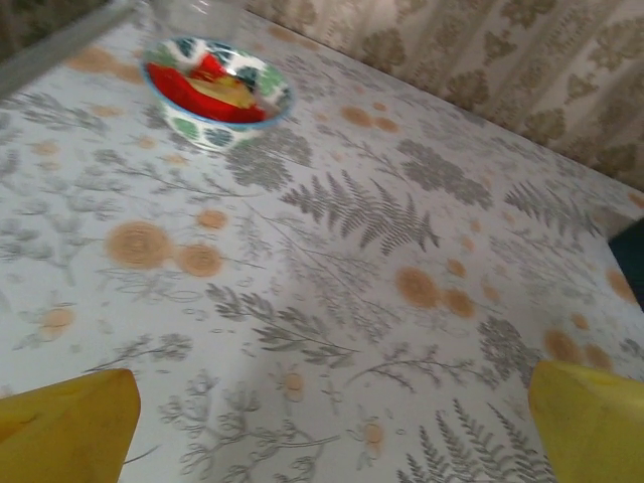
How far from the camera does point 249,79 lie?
36.7cm

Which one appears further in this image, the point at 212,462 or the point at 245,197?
the point at 245,197

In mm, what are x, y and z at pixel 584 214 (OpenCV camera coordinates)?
(352, -37, 529)

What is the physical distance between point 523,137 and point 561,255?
0.258 metres

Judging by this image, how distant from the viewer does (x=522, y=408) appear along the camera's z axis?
0.292m

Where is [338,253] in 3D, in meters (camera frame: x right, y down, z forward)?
(0.011, 0.009, 0.323)

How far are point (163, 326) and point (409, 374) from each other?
6.58 inches

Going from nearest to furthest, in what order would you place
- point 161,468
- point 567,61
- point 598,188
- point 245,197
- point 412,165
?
point 161,468 → point 245,197 → point 412,165 → point 567,61 → point 598,188

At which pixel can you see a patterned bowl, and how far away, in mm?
(208, 132), 299 mm

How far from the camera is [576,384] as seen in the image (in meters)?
0.077

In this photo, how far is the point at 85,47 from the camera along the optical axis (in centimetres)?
37.4

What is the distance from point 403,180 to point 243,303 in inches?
9.32

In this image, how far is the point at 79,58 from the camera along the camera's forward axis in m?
0.359

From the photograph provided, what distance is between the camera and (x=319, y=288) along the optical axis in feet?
0.965

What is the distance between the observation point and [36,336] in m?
0.208

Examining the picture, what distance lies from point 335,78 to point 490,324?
0.361 m

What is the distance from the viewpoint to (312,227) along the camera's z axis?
331 millimetres

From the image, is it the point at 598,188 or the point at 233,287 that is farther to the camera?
the point at 598,188
